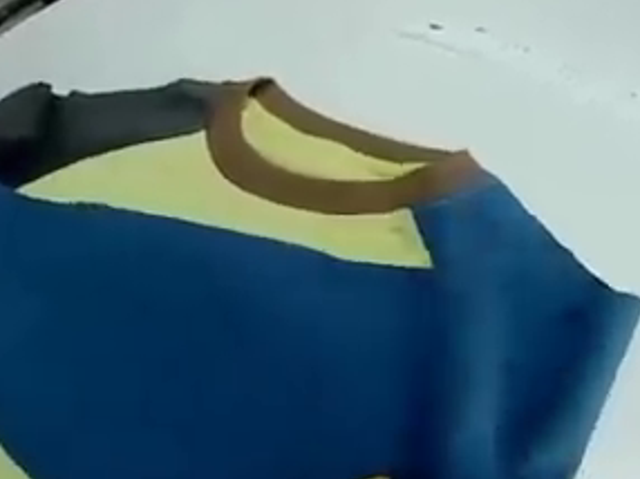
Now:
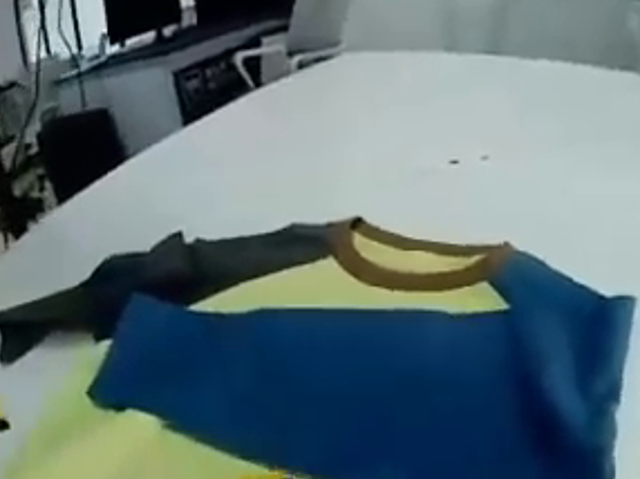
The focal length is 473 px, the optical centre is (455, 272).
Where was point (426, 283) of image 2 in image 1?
[319, 197]
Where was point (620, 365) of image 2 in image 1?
[589, 429]
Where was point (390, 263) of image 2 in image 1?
[280, 154]
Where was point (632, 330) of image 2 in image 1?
[625, 353]
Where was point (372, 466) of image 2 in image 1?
out of view
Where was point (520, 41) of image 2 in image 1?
out of view
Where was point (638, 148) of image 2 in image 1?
out of view
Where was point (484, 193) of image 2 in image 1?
[461, 74]
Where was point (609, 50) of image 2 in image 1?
out of view
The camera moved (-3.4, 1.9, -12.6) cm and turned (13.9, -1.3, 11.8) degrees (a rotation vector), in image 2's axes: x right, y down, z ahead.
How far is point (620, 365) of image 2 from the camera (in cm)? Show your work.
In image 1: (589, 429)
Lens distortion: too large to triangulate
Depth by eye ≈ 25.0 cm
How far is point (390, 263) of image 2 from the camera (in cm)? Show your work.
In image 1: (280, 154)
Lens distortion: too large to triangulate
Depth by eye ≈ 33.3 cm
